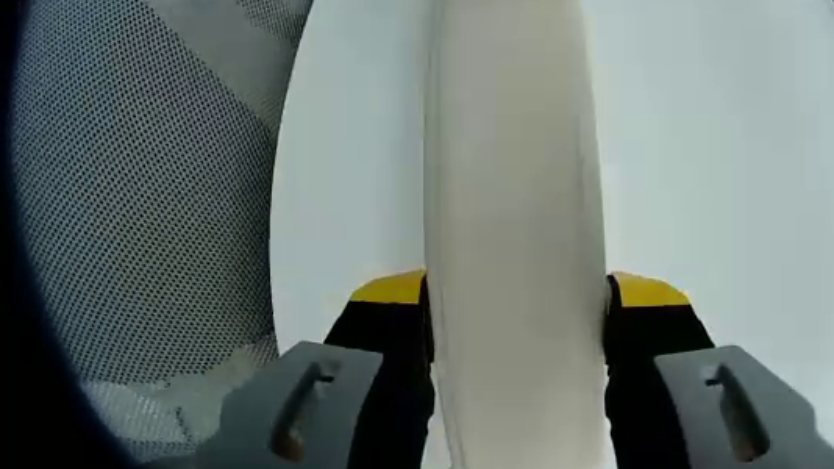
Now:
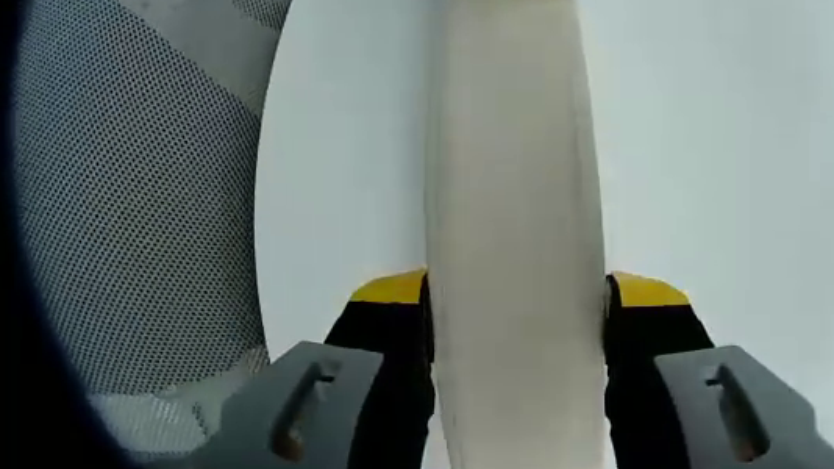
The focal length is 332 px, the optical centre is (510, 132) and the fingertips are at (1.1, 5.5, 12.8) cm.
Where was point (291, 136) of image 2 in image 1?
[305, 146]
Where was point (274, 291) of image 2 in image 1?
[286, 285]
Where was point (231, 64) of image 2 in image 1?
[247, 73]
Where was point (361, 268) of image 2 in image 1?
[363, 268]
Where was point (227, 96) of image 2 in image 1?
[237, 102]
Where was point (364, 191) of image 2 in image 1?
[376, 196]
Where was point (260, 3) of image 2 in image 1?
[277, 15]
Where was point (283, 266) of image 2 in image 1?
[295, 264]
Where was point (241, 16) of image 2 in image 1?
[258, 25]
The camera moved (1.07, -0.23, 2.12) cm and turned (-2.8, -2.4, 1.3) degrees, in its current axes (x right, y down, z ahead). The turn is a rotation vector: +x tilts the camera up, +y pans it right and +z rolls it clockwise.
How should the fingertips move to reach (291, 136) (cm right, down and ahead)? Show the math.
Match in image 1: (305, 146)
Lens distortion: too large to triangulate
Depth ≈ 17.2 cm
Right of the camera ≈ -13.5 cm
Down from the camera ≈ 0.3 cm
From the fingertips = (right, down, depth) - fingertips = (-13.5, 0.3, 17.2) - (1.1, 5.5, 12.8) = (-14.6, -5.2, 4.4) cm
If I closed now, would that point be between the fingertips? no
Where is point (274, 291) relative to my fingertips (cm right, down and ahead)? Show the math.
Match in image 1: (286, 285)
Lens distortion: too large to triangulate
Depth ≈ 14.3 cm
Right of the camera ≈ -14.1 cm
Down from the camera ≈ 9.5 cm
From the fingertips = (right, down, depth) - fingertips = (-14.1, 9.5, 14.3) - (1.1, 5.5, 12.8) = (-15.2, 4.0, 1.5) cm
If I closed now, would that point be between the fingertips? no
